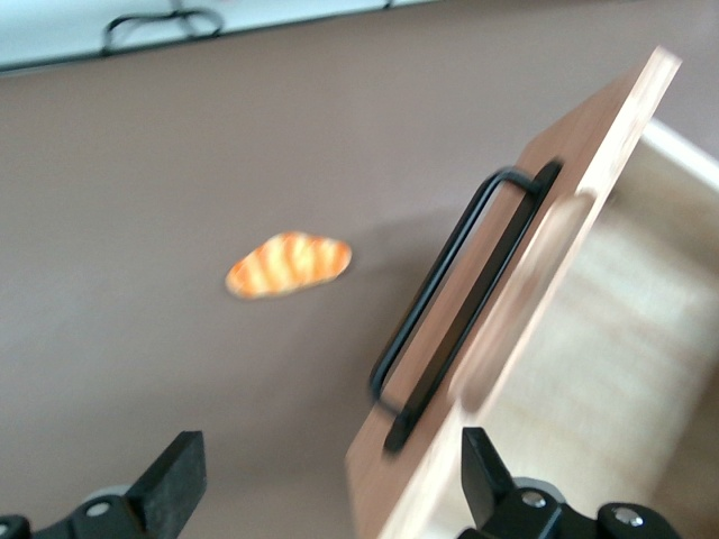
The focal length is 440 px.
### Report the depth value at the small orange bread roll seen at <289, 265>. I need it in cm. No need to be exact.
48 cm.

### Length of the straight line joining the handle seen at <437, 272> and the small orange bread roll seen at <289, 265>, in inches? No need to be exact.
10 in.

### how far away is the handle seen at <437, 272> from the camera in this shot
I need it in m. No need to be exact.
0.26 m.

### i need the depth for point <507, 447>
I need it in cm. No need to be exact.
32 cm.

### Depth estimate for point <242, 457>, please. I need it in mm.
487 mm.

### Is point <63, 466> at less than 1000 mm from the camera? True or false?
True.

